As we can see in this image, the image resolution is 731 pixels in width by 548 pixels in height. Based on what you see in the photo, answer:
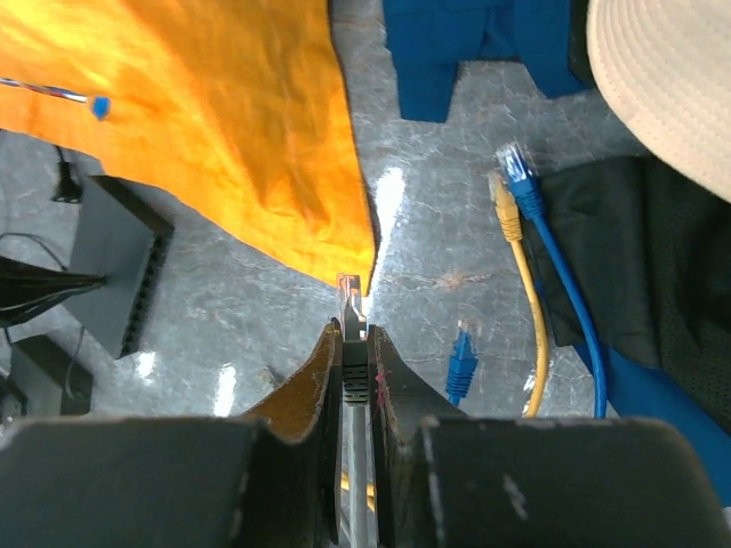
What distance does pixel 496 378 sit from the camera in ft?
0.98

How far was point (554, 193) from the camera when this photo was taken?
0.817 ft

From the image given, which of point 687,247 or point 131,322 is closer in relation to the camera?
point 687,247

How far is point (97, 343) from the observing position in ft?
1.67

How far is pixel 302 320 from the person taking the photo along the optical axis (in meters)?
0.37

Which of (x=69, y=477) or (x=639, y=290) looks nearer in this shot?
(x=69, y=477)

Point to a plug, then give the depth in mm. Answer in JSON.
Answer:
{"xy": [353, 299], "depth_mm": 141}

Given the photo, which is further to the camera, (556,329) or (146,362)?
(146,362)

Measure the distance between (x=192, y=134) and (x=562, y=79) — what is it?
25.0 cm

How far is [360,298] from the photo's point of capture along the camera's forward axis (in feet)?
0.47

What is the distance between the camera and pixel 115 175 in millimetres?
410

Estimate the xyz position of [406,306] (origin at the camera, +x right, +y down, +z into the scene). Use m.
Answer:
(0.030, 0.022, 0.320)

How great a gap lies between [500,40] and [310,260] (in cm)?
19.8

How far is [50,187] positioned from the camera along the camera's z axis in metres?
0.49

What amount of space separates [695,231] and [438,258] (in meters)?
0.14

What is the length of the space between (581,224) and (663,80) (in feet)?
0.26

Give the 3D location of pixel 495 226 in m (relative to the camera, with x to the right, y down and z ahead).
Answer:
(0.083, -0.031, 0.280)

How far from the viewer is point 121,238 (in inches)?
16.31
